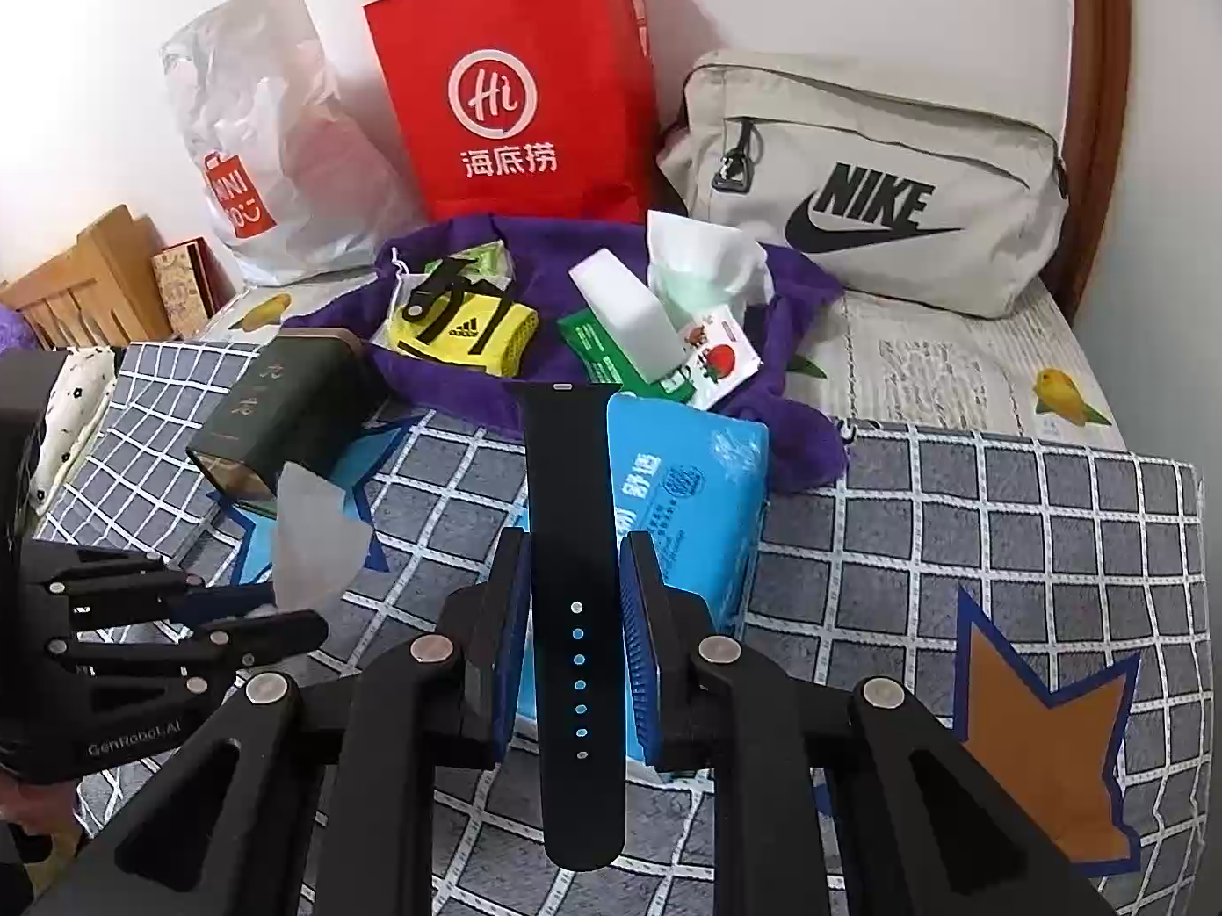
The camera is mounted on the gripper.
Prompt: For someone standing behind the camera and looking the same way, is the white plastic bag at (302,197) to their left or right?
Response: left

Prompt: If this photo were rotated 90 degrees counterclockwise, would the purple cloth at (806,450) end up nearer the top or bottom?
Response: top

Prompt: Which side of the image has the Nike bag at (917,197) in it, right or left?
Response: right

